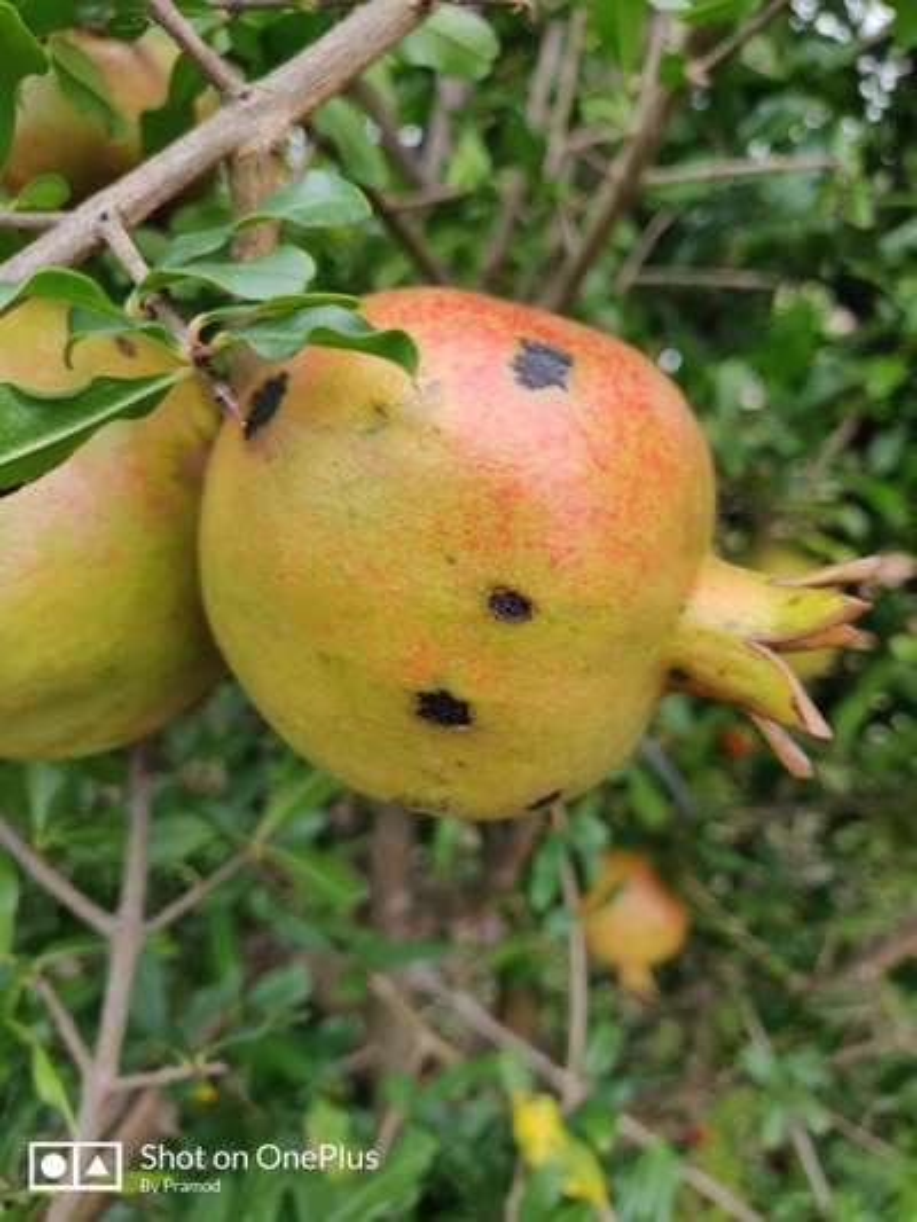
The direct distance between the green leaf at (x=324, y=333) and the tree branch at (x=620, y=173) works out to 18.3 centimeters.
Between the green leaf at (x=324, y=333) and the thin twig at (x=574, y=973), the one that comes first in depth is the green leaf.
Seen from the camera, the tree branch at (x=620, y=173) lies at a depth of 47.6 centimeters.
